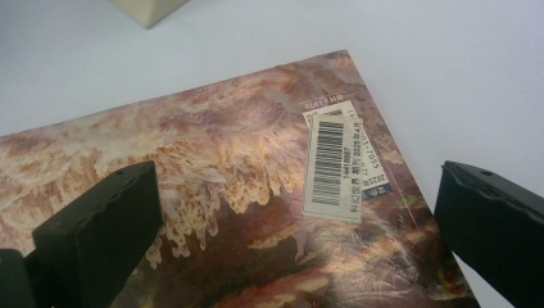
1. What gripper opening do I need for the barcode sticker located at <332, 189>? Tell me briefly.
1.7 cm wide.
